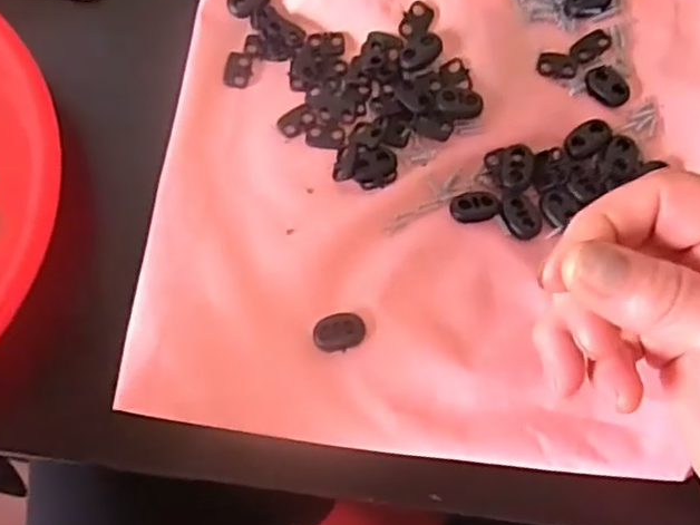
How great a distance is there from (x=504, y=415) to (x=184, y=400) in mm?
133

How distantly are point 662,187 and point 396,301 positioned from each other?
0.122 m

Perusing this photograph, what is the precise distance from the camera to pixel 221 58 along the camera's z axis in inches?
14.50

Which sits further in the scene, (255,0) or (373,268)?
(255,0)

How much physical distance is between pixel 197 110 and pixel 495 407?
7.66 inches

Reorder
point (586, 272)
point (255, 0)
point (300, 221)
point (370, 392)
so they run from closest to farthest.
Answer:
point (586, 272) → point (370, 392) → point (300, 221) → point (255, 0)

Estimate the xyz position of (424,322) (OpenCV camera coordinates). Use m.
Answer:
(0.032, 0.027, 0.318)

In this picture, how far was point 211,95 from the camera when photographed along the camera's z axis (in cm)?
36.1

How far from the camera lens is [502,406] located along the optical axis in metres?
0.303

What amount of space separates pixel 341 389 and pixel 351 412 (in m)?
0.011

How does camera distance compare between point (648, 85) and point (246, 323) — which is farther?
point (648, 85)

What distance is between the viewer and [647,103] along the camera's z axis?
36.1 centimetres

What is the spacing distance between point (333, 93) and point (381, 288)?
0.102 meters

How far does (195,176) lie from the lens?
0.344m

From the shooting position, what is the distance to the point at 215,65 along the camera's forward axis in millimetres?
367

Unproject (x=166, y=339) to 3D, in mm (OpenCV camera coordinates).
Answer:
(-79, 34, 314)

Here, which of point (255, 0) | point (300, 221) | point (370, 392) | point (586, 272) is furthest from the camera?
point (255, 0)

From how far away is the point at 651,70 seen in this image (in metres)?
0.365

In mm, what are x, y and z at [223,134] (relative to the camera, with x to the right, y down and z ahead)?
(-60, -59, 355)

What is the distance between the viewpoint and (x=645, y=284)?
22.5cm

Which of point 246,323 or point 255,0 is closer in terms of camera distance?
point 246,323

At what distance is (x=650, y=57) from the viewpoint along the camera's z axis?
14.43 inches

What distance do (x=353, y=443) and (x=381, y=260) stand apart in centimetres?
8.2
